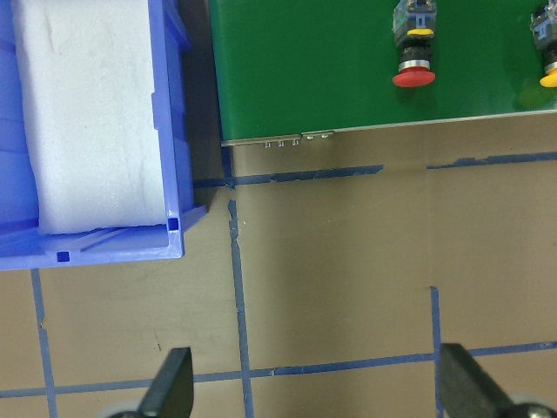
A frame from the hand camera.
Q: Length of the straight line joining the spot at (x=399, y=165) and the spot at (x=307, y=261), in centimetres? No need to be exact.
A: 16 centimeters
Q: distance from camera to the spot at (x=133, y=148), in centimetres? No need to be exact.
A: 44 centimeters
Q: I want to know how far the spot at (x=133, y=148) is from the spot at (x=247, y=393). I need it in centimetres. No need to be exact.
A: 32 centimeters
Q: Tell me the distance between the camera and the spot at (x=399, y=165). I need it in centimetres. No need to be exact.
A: 48 centimeters
